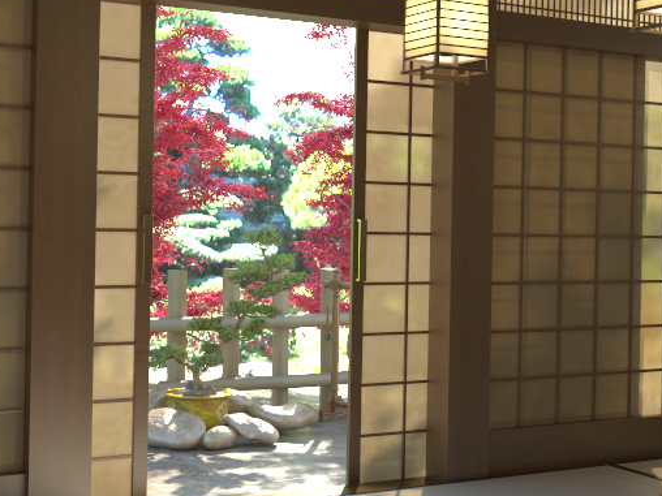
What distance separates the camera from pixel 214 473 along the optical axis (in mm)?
6332

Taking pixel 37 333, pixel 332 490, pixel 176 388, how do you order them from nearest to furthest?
pixel 37 333, pixel 332 490, pixel 176 388

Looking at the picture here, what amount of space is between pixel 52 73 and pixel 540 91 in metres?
2.59

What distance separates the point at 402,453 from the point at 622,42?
98.1 inches

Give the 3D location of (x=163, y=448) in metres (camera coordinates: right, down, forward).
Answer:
(-1.00, 1.20, 6.98)

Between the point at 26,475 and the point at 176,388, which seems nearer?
the point at 26,475

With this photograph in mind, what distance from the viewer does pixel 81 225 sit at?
481 centimetres

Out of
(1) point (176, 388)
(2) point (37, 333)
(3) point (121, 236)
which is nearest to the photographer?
(2) point (37, 333)

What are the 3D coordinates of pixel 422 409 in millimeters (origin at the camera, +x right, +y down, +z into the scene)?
(467, 820, 5886)

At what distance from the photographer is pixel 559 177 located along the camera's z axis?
612 centimetres

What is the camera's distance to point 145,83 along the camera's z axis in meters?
5.12

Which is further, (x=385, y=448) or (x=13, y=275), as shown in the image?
(x=385, y=448)

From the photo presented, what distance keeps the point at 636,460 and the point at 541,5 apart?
8.31 ft

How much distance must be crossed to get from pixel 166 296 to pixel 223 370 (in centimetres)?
93

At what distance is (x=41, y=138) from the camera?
472 cm

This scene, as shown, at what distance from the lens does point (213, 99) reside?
11.8m

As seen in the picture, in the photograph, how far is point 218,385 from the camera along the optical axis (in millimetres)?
8023

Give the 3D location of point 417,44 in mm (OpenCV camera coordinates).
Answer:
(303, -709, 4008)

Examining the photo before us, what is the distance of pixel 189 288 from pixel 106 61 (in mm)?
6900

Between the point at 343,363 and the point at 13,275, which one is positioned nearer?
the point at 13,275

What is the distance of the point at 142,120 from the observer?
5.12 metres

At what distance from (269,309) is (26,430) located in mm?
2925

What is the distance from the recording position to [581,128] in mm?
6184
